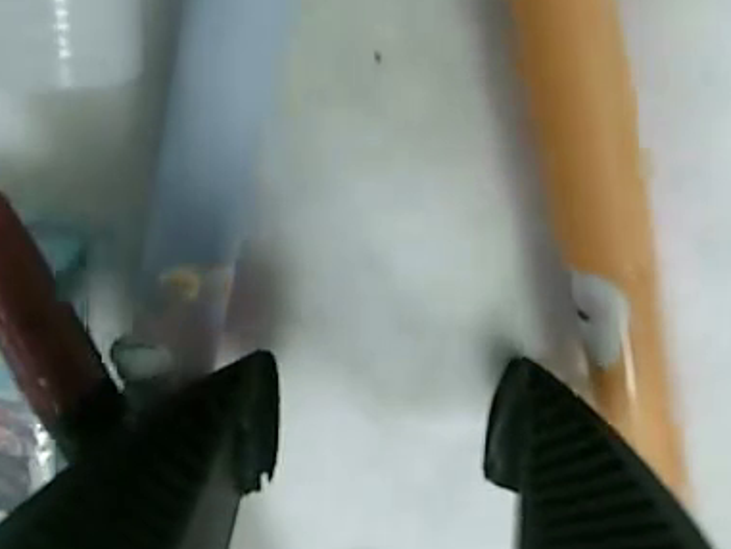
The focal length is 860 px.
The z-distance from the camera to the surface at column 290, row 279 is 5.5 inches.
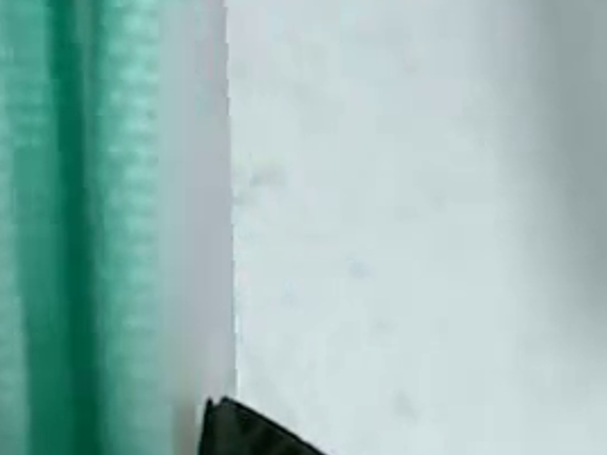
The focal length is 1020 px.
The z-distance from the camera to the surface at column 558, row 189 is 17.4 inches.
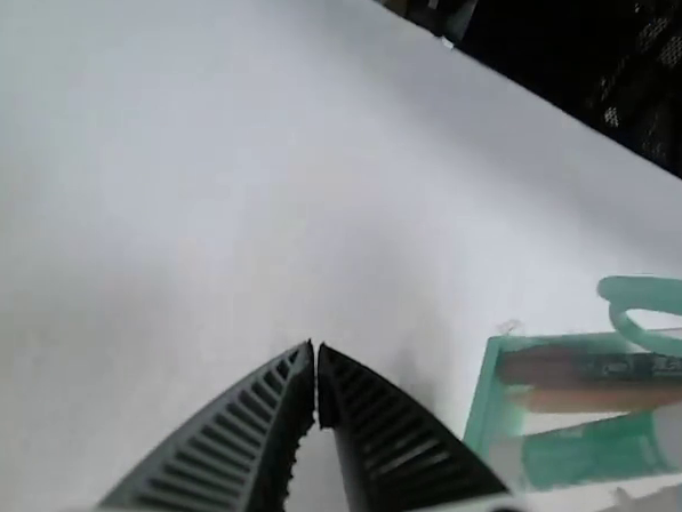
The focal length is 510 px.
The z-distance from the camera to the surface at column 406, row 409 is 4.0 inches.
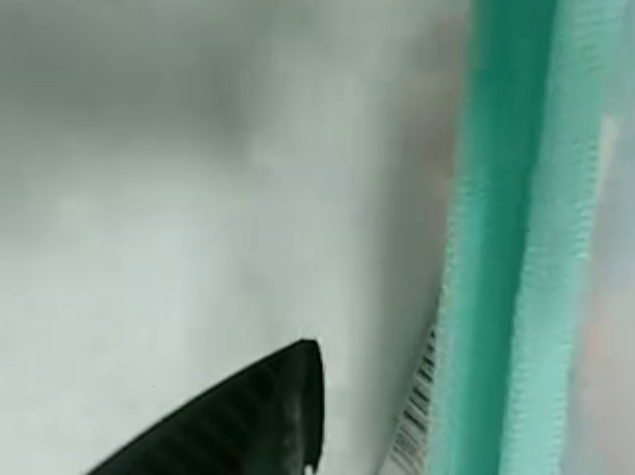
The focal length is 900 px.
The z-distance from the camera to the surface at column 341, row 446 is 7.5 inches.
